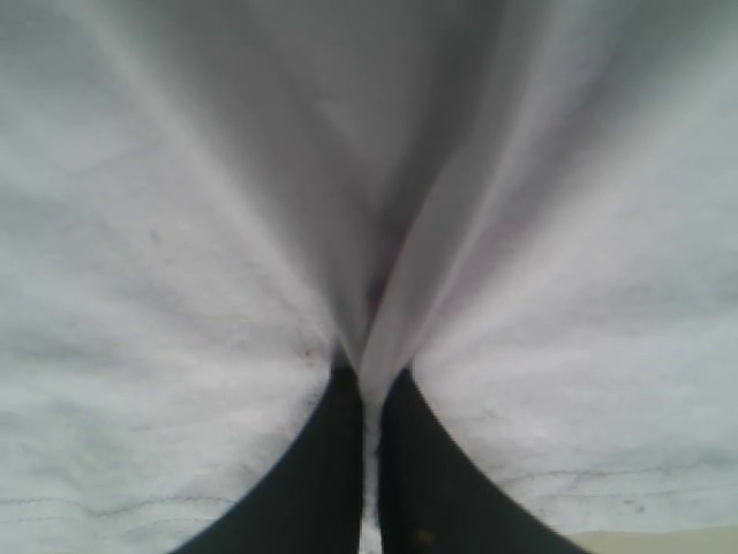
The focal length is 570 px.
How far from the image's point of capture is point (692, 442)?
0.414 ft

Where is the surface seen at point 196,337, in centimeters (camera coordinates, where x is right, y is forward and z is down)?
(-3.3, 11.2, 1.6)

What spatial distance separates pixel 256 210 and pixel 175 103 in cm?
2.0

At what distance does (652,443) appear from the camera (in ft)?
0.418

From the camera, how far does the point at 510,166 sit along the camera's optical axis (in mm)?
89

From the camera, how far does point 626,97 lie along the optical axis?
8.4cm

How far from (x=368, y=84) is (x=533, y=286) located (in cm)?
4.8

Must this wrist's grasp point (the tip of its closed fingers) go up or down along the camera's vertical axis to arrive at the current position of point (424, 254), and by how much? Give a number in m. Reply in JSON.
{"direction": "up", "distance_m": 0.034}

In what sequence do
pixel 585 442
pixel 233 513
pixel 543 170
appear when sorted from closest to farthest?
pixel 233 513, pixel 543 170, pixel 585 442

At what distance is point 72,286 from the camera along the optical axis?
0.104 meters

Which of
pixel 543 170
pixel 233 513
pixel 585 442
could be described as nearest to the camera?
pixel 233 513

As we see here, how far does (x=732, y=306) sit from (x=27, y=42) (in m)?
0.123

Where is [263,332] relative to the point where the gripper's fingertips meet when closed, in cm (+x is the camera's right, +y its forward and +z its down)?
(-2.2, -0.9, -1.9)

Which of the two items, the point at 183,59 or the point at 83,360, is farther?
the point at 83,360

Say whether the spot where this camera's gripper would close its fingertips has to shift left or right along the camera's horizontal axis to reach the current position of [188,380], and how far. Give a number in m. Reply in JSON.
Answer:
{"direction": "left", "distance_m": 0.039}

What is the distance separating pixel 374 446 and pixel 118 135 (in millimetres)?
69

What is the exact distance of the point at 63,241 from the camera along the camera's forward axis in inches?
3.89

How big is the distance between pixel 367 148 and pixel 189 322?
0.050 meters

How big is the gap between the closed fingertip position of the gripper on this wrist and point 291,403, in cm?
1.8

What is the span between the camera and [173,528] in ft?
0.504

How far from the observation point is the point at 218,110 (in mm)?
84

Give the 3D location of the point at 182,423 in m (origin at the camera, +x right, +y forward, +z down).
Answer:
(-0.041, 0.127, 0.037)

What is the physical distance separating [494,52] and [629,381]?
0.074 metres

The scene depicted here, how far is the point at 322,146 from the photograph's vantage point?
0.088 metres

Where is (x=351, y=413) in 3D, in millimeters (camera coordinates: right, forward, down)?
(-3, 96, 27)

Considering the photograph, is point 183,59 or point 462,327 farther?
point 462,327
